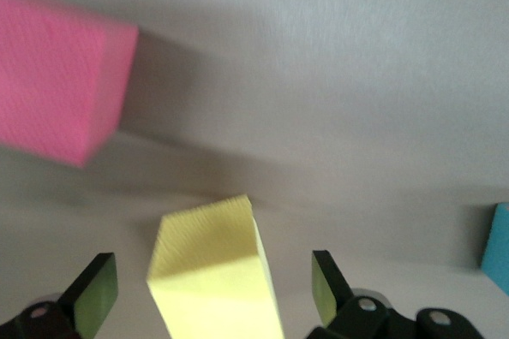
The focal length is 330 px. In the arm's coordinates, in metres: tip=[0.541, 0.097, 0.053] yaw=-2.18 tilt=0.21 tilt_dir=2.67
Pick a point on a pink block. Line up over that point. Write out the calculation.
Pink block: pixel (44, 64)
Going straight down, the gripper lands at: (215, 251)
Gap right in the image ≈ -0.064 m
Gap up in the image ≈ 0.095 m
Image right, in the arm's axes = (cos(yaw), sin(yaw)) = (cos(-2.18), sin(-2.18)) = (-0.572, -0.820)
Image up, in the arm's axes = (-sin(yaw), cos(yaw)) = (0.820, -0.572)
Move = gap right × image right + gap up × image up = -0.064 × (-0.572, -0.820) + 0.095 × (0.820, -0.572) = (0.115, -0.002) m
Target = tip + move = (0.541, 0.097) + (0.115, -0.002) = (0.656, 0.095) m
Length of the move = √(0.115² + (-0.002)²) = 0.115 m
Lined up already (within 0.02 m)? 0.115 ≥ 0.02, so no
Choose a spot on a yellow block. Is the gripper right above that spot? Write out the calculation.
Yellow block: pixel (209, 278)
Going straight down, the gripper lands at: (215, 251)
Gap right in the image ≈ -0.003 m
Gap up in the image ≈ -0.008 m
Image right, in the arm's axes = (cos(yaw), sin(yaw)) = (cos(-2.18), sin(-2.18)) = (-0.572, -0.820)
Image up, in the arm's axes = (-sin(yaw), cos(yaw)) = (0.820, -0.572)
Move = gap right × image right + gap up × image up = -0.003 × (-0.572, -0.820) + (-0.008) × (0.820, -0.572) = (-0.005, 0.007) m
Target = tip + move = (0.541, 0.097) + (-0.005, 0.007) = (0.536, 0.104) m
Length of the move = √((-0.005)² + 0.007²) = 0.009 m
Lined up (within 0.02 m)? 0.009 < 0.02, so yes
